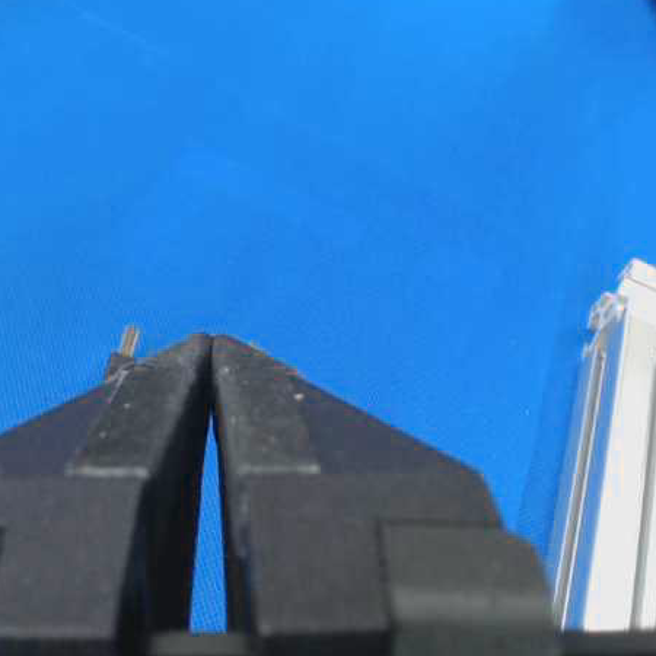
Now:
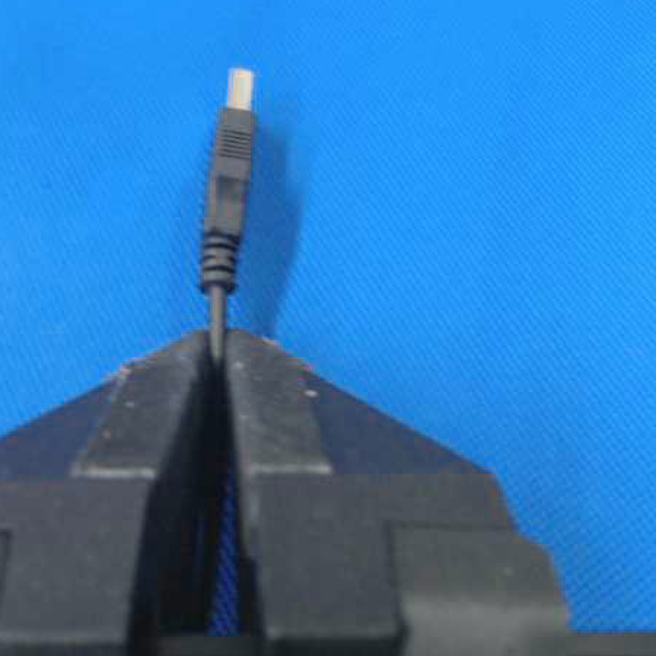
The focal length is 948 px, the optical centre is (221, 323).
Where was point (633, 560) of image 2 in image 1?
out of view
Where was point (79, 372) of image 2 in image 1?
hidden
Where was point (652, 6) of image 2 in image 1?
[487, 379]
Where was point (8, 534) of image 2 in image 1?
on the gripper
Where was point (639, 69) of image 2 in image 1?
[468, 419]
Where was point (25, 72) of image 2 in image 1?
[60, 302]
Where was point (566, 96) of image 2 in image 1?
[417, 424]
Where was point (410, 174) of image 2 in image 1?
hidden
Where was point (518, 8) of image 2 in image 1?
[401, 354]
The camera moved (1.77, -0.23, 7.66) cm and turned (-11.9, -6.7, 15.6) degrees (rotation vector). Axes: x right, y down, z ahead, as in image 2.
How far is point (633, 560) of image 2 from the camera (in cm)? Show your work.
Match in image 1: out of view, so can't triangulate
Depth by eye ≈ 14.7 cm
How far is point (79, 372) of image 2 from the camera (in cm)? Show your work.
Match in image 1: hidden, so can't triangulate
Depth by eye ≈ 16.4 cm
